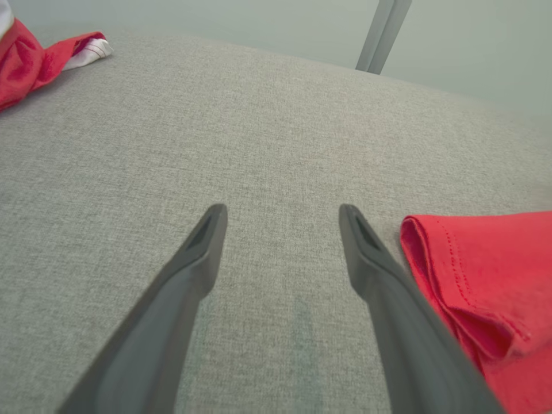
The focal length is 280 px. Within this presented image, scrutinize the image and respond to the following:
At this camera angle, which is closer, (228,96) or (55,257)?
(55,257)

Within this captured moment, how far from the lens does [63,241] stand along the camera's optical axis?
0.139 m

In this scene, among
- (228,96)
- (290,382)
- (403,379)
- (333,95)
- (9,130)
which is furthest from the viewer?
(333,95)

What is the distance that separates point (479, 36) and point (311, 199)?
0.730 metres

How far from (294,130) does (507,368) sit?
19.8 centimetres

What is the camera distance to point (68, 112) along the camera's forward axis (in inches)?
7.88

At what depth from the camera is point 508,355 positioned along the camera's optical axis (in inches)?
5.02

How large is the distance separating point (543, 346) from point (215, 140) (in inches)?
8.89

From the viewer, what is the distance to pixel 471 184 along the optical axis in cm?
22.6

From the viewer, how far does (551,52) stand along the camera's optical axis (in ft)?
2.049

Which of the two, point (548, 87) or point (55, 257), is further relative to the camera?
point (548, 87)

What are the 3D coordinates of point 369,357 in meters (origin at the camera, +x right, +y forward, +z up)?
(0.045, 0.135, -0.072)

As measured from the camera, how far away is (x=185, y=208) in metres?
0.164

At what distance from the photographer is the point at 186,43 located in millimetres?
330

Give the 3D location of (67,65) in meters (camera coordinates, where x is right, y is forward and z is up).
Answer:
(-0.189, 0.240, 0.128)

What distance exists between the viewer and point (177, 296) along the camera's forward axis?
7.2 centimetres

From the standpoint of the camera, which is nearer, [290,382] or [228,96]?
[290,382]

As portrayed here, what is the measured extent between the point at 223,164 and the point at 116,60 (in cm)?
18.7

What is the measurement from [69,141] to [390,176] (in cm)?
22.9

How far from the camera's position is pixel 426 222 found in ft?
0.533

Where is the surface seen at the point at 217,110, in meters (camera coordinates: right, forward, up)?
(-0.049, 0.231, 0.081)

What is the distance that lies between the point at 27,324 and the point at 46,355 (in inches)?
0.68

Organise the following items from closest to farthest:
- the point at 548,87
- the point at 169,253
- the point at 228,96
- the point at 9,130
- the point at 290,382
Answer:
1. the point at 290,382
2. the point at 169,253
3. the point at 9,130
4. the point at 228,96
5. the point at 548,87
